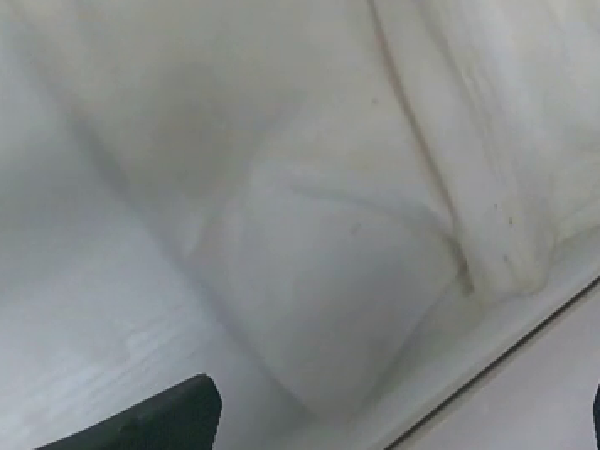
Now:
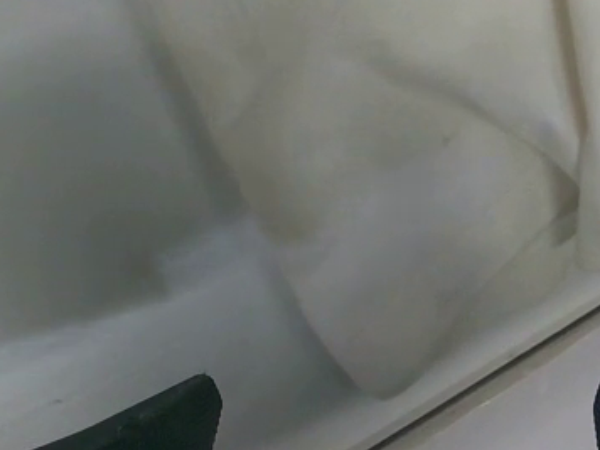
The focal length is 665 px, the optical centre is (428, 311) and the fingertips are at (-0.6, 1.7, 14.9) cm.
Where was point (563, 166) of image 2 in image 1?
[448, 234]
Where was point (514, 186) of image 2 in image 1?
[418, 255]
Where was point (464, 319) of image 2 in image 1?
[399, 361]
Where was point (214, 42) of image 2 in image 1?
[174, 194]
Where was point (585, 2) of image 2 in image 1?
[425, 122]
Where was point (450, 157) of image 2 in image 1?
[359, 241]
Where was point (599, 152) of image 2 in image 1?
[463, 219]
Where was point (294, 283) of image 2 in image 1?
[256, 344]
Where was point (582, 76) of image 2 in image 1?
[437, 170]
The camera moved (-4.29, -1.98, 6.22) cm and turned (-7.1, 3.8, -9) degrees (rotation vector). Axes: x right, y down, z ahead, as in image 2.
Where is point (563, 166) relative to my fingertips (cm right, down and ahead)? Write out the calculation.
In image 1: (448, 234)
Lens distortion: small
Corrected for the turn = (448, 234) rotated by (7.1, -3.8, 9) degrees = (423, 150)
Shift in x = 423 - 563 = -140 px
Pixels from centre = 423 - 428 = -5 px
Depth = (focal length * move right - pixels from centre * move ahead) / shift = (665 * (-4.29) - (-5) * 6.22) / (-140) = (-2852.85 - (-31.1)) / (-140) = -2821.75 / (-140) = 20.2 cm
Right of the camera = (x - centre x) * depth / focal length = (563 - 428) * 20.2 / 665 = 4.1 cm
Down from the camera = (y - centre y) * depth / focal length = (166 - 311) * 20.2 / 665 = -4.4 cm
Offset = (right, down, depth) - fingertips = (4.1, -4.4, 20.2) - (-0.6, 1.7, 14.9) = (4.7, -6.1, 5.3) cm
Between the fingers? no
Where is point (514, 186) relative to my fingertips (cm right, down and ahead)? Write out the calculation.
In image 1: (418, 255)
Lens distortion: small
Corrected for the turn = (418, 255) rotated by (7.1, -3.8, 9) degrees = (389, 166)
Shift in x = 389 - 514 = -125 px
Pixels from centre = 389 - 428 = -39 px
Depth = (focal length * move right - pixels from centre * move ahead) / shift = (665 * (-4.29) - (-39) * 6.22) / (-125) = (-2852.85 - (-242.58)) / (-125) = -2610.27 / (-125) = 20.9 cm
Right of the camera = (x - centre x) * depth / focal length = (514 - 428) * 20.9 / 665 = 2.7 cm
Down from the camera = (y - centre y) * depth / focal length = (186 - 311) * 20.9 / 665 = -3.9 cm
Offset = (right, down, depth) - fingertips = (2.7, -3.9, 20.9) - (-0.6, 1.7, 14.9) = (3.3, -5.6, 6.0) cm
Between the fingers? no
